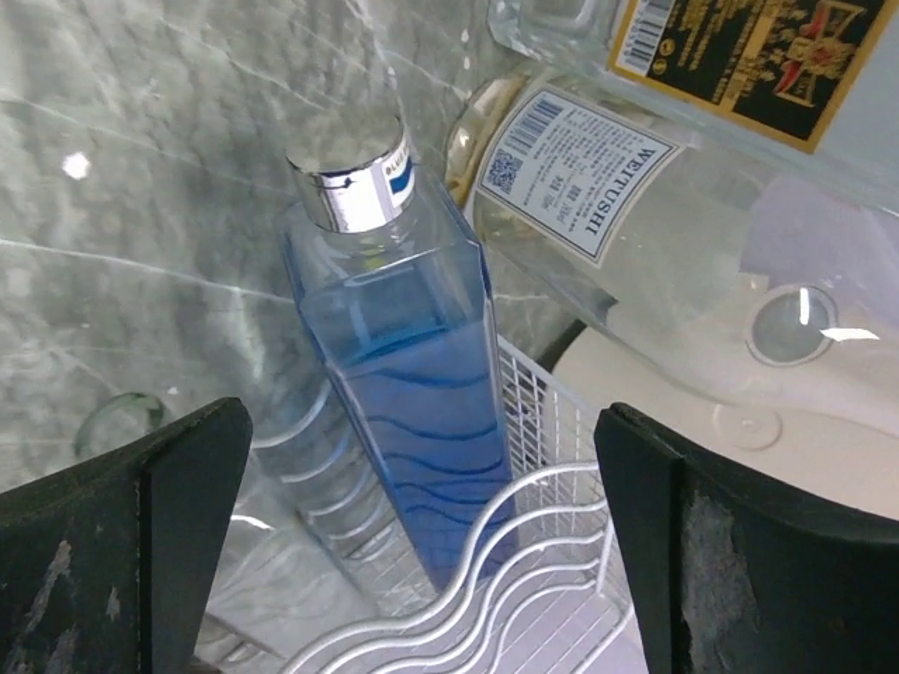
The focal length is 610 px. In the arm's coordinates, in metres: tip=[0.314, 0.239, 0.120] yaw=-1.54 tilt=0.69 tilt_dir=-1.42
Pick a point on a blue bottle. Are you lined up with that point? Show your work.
Blue bottle: pixel (382, 249)
Going straight down, the gripper lands at: (303, 291)
Gap right in the image ≈ 0.024 m
Gap up in the image ≈ 0.007 m
Image right, in the arm's axes = (cos(yaw), sin(yaw)) = (cos(-1.54), sin(-1.54)) = (0.031, -1.000)
Image up, in the arm's axes = (-sin(yaw), cos(yaw)) = (1.000, 0.031)
Move = gap right × image right + gap up × image up = 0.024 × (0.031, -1.000) + 0.007 × (1.000, 0.031) = (0.008, -0.024) m
New position = tip + move = (0.314, 0.239) + (0.008, -0.024) = (0.322, 0.215) m
Length of the move = √(0.008² + (-0.024)²) = 0.025 m
Lined up (within 0.02 m)? 0.025 ≥ 0.02, so no
